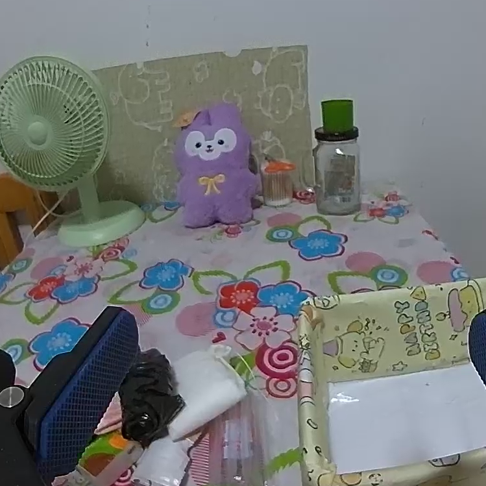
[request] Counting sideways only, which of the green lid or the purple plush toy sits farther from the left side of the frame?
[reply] the green lid
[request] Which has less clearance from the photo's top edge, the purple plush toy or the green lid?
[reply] the green lid
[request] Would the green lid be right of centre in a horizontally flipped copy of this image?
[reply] no
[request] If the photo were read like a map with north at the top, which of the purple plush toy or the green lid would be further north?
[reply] the green lid
